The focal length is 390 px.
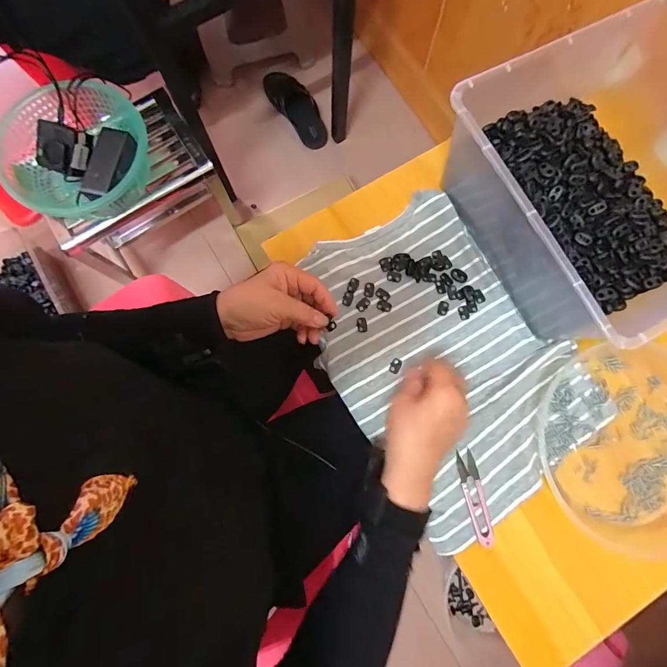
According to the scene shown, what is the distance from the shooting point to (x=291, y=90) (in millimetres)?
1046

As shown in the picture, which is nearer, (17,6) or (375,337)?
(375,337)

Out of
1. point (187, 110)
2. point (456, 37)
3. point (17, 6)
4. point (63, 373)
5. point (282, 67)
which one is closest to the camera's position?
point (63, 373)

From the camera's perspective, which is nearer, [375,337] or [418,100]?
[375,337]

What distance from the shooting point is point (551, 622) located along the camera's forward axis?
1.432 feet

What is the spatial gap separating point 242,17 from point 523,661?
1327 millimetres

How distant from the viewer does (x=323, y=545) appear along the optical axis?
1.487 feet

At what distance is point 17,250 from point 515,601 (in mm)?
1207

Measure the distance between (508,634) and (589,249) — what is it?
1.484ft

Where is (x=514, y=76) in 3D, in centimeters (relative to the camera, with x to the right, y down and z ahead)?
(18.6, -26.5, 38.7)

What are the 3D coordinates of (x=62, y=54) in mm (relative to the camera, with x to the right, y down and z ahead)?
(-508, -524, 712)

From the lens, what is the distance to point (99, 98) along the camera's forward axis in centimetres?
68.2

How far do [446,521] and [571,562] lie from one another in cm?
16.1

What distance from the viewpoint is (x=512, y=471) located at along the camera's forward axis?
453 mm

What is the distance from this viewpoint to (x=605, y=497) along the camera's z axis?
0.455 metres

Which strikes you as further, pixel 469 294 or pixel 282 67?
pixel 282 67

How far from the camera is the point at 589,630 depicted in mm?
432

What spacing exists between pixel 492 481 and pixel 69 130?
2.816 ft

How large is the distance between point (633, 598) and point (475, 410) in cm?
26.5

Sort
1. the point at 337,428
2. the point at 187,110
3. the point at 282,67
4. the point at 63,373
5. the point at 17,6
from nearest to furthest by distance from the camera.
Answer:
the point at 63,373 < the point at 337,428 < the point at 17,6 < the point at 187,110 < the point at 282,67

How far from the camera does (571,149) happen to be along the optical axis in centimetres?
46.5

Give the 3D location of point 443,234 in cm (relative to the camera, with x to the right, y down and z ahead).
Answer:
(14.3, -13.0, 49.7)

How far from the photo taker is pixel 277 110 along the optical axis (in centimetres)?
109.9
